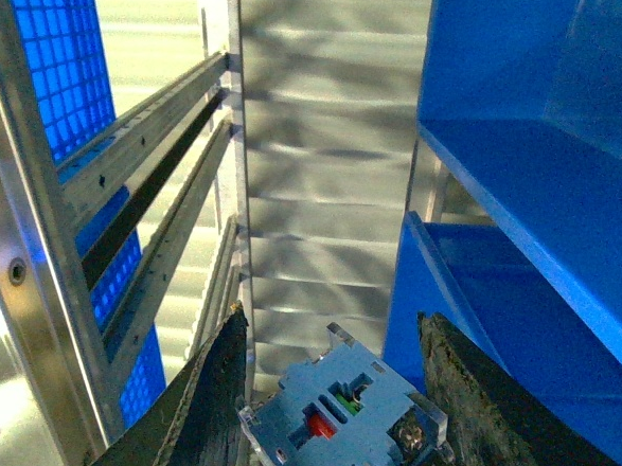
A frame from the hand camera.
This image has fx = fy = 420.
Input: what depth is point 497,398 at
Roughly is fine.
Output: 0.07 m
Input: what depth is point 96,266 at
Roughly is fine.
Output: 0.34 m
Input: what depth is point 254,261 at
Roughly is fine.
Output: 1.13 m
